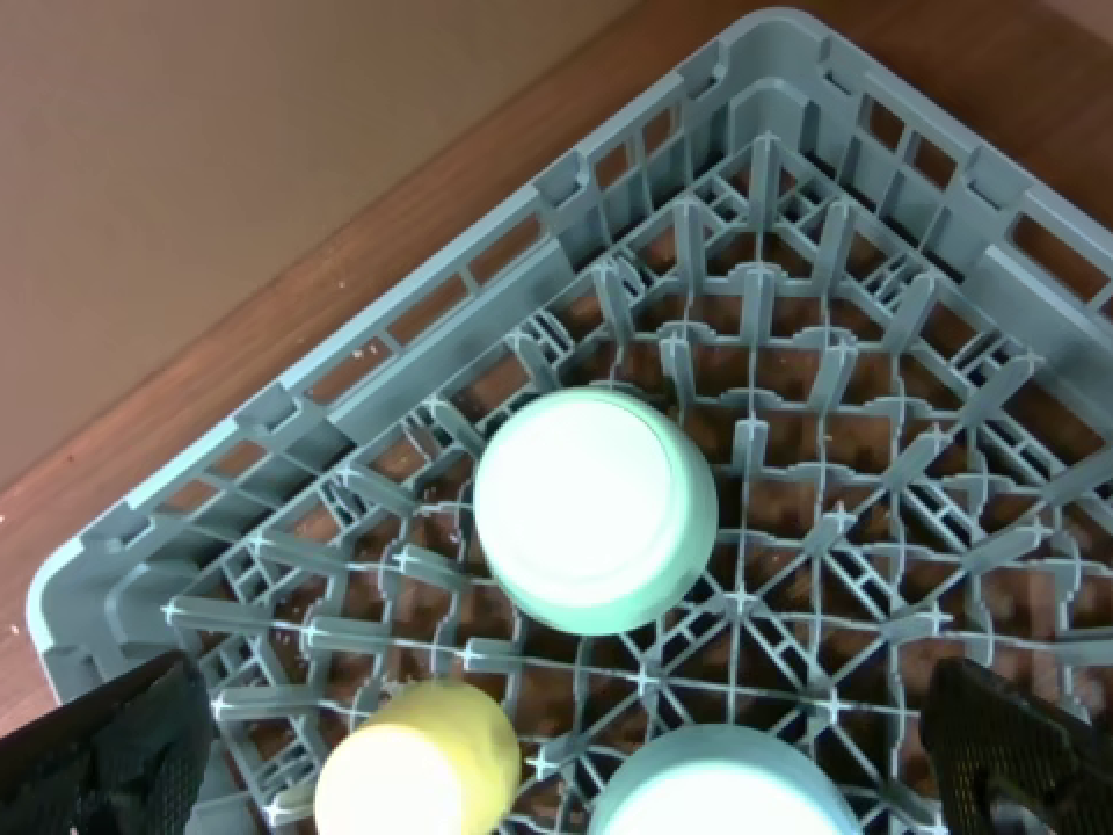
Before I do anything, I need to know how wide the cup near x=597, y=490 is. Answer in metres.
roughly 0.111m
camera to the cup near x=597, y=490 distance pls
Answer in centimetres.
Maybe 32.8cm.
